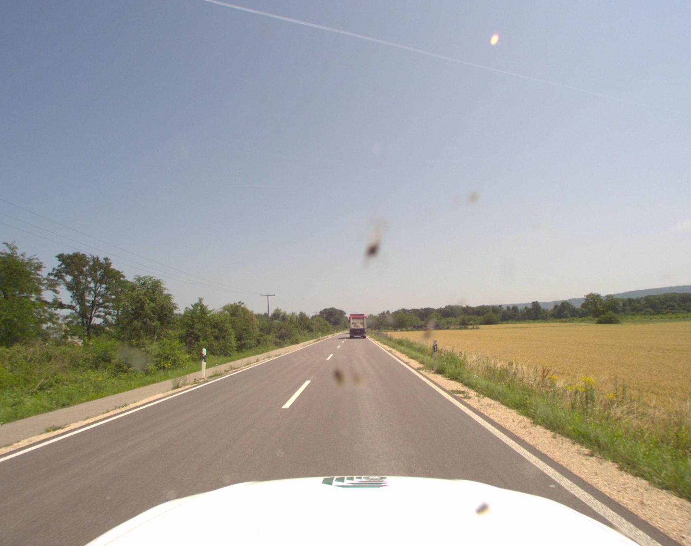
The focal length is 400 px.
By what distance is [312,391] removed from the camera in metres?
9.48

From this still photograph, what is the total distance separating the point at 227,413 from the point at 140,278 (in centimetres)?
2295

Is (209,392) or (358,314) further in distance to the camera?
(358,314)

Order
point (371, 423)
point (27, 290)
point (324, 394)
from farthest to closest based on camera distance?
point (27, 290)
point (324, 394)
point (371, 423)

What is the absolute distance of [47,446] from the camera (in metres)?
5.65

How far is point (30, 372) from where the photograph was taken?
24024 mm

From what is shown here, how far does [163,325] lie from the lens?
27.5 m

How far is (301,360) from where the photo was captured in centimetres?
1995

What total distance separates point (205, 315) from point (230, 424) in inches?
914

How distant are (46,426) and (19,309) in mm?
32101

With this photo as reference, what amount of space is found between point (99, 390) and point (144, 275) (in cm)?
1411

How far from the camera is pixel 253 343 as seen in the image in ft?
113

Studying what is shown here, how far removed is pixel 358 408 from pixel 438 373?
6.92 meters

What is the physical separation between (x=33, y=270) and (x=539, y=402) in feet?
172

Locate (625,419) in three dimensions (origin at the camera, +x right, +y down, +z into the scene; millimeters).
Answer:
(5574, 2863, 7516)

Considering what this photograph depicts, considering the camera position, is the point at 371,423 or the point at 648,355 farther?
the point at 648,355

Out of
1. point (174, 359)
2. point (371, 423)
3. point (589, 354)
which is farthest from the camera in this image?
point (589, 354)

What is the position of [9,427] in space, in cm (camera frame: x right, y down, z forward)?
(-738, 335, 838)

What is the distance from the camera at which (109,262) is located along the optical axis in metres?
54.5

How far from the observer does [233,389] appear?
10583 mm

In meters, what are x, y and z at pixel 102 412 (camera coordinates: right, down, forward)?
(-6.08, 3.42, 9.56)

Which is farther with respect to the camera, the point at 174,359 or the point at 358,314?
the point at 358,314

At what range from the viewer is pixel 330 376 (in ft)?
41.1
